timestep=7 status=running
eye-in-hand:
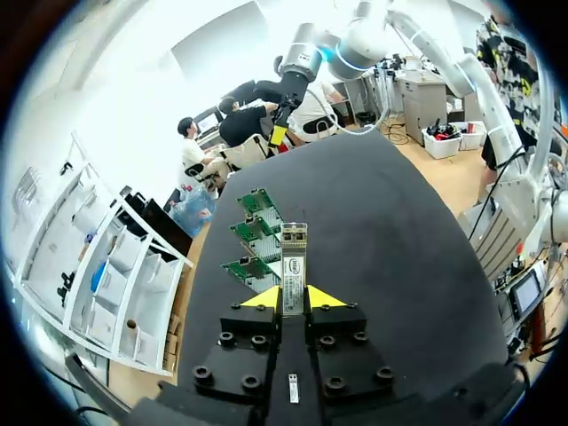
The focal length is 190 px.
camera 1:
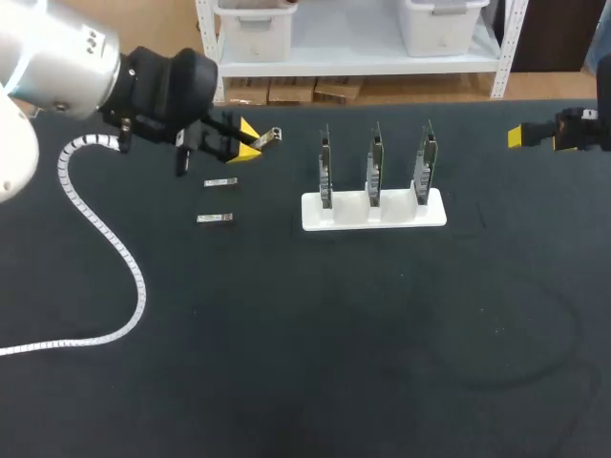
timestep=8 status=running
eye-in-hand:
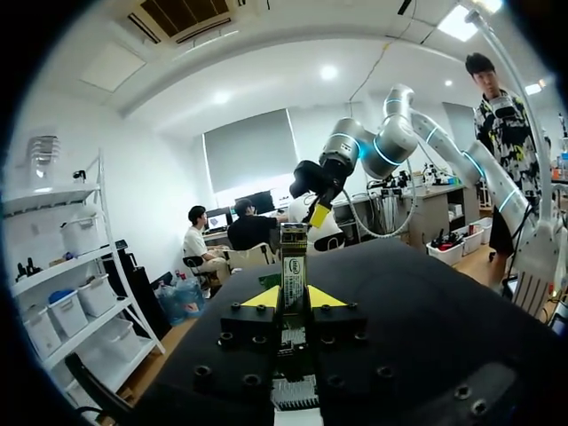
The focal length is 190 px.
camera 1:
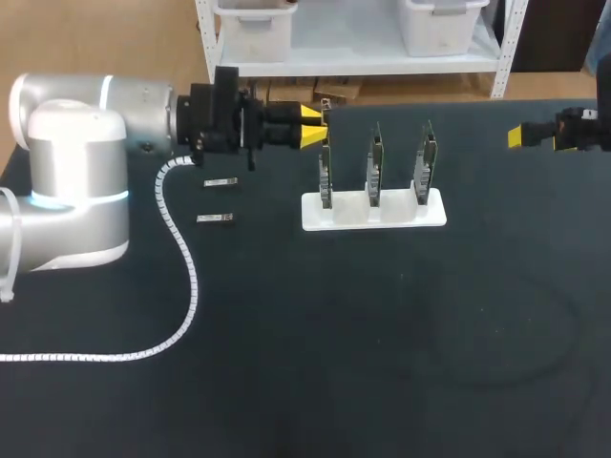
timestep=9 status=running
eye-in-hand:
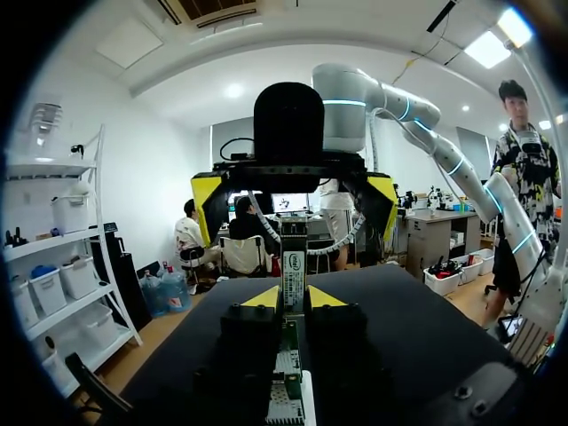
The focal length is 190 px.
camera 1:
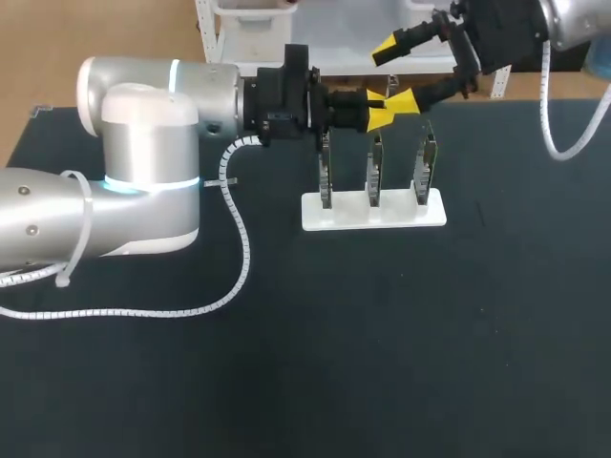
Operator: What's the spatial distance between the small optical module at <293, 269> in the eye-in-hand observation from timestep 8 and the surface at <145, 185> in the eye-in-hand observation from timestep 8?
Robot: I'd say 278 centimetres.
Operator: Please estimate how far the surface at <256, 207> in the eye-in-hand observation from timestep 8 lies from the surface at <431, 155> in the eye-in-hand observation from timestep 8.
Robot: 332 centimetres or so.
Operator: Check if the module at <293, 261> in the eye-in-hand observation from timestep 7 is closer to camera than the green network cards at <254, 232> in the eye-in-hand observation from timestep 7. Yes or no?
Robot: Yes.
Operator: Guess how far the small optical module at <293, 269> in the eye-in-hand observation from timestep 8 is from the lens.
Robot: It's about 11 centimetres away.
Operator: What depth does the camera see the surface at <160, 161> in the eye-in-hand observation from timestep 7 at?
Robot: The camera is 211 centimetres from the surface at <160, 161> in the eye-in-hand observation from timestep 7.
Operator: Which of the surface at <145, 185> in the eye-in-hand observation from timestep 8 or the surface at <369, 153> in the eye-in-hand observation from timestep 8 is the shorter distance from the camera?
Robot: Pretty sure it's the surface at <369, 153> in the eye-in-hand observation from timestep 8.
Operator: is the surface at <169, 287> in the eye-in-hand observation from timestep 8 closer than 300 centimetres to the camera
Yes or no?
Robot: Yes.
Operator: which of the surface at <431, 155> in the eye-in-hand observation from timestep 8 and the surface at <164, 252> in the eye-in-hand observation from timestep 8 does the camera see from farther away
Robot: My answer is the surface at <431, 155> in the eye-in-hand observation from timestep 8.
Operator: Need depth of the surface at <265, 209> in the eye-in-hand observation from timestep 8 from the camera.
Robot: Approximately 298 centimetres.
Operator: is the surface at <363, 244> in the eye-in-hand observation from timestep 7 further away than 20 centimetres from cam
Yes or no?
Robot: Yes.
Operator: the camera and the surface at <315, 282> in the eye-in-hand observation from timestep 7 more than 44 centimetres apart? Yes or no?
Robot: No.
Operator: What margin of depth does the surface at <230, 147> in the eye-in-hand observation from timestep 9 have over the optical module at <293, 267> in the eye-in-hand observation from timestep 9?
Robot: About 295 centimetres further away.
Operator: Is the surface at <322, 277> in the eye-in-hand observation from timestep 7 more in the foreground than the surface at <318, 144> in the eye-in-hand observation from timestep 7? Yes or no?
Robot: Yes.
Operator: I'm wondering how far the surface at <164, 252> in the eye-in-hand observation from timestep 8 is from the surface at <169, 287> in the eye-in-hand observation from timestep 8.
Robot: About 79 centimetres apart.
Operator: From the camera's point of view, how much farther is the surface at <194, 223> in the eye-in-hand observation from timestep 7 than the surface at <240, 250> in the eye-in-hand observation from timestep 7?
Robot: It's 153 centimetres deeper.
